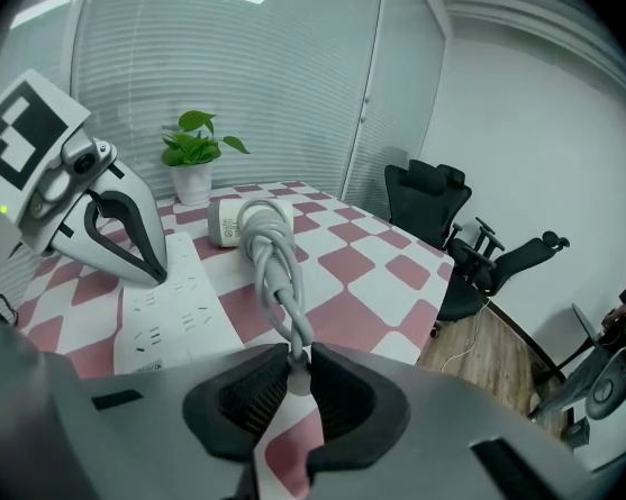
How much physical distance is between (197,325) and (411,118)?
5.665 feet

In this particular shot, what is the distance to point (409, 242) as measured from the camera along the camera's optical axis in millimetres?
380

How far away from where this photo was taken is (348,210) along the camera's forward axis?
0.477 meters

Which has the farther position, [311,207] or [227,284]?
[311,207]

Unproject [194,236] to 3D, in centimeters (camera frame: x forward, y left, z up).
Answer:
(25.5, 20.1, 2.5)

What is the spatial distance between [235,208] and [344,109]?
80.6 cm

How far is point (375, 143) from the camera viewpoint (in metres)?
0.957

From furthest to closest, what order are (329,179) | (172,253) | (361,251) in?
(329,179) > (361,251) > (172,253)

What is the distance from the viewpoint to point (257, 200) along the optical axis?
0.221 meters

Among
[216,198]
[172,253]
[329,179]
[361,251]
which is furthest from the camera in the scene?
[329,179]

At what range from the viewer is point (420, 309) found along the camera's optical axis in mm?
206

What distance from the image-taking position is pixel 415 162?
3.101 ft

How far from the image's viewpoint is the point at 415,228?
104.8 centimetres

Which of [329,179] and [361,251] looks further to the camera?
[329,179]

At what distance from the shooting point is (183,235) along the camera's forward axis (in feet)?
0.670

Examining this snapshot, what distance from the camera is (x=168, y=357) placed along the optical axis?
0.269 feet

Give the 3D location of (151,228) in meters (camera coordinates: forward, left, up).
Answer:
(0.117, 0.146, 0.021)

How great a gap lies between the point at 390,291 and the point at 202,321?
0.228m

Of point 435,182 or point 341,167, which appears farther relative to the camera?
point 435,182

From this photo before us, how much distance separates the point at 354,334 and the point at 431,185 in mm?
1256

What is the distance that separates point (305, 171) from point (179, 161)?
21.78 inches

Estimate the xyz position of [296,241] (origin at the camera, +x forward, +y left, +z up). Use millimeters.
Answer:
(292, 29, 16)

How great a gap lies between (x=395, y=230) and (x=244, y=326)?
405mm
